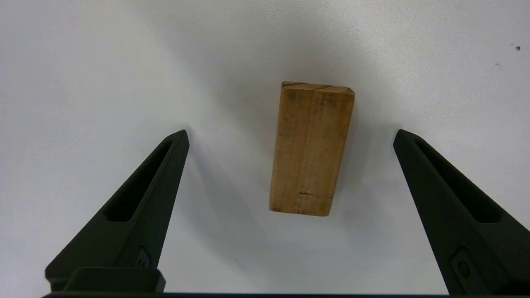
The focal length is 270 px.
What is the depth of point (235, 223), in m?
0.147
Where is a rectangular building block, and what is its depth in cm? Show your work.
Pixel: (311, 149)
Endpoints: (275, 145), (343, 152)
Apparent span = √((343 - 275)² + (152 - 145)²) = 68 px
True span ≈ 2.9 cm
Depth = focal length × true span / apparent span = 270 × 2.9 / 68 = 11.5 cm
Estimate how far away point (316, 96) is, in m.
0.104
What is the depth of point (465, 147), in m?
0.129
